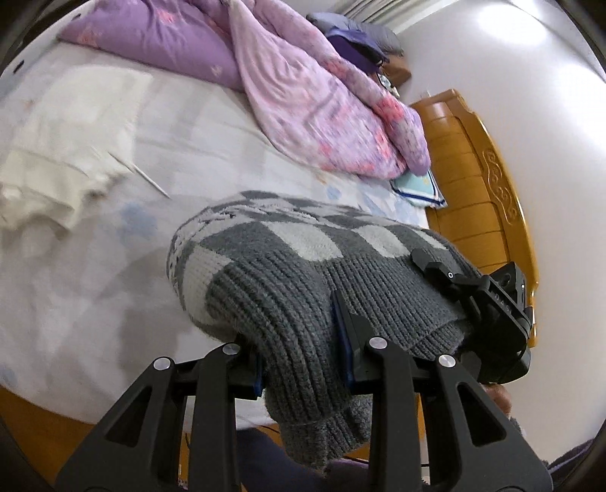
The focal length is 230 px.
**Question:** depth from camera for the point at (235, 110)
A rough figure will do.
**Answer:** The depth is 56 centimeters.

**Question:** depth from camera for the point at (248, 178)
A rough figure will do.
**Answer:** The depth is 53 centimeters.

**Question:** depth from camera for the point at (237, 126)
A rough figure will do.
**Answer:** The depth is 55 centimeters.

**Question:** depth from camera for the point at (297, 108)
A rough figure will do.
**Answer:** The depth is 62 centimeters.

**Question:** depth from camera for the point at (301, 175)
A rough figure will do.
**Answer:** The depth is 65 centimeters.

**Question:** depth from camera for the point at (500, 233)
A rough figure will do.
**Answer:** The depth is 88 centimeters.

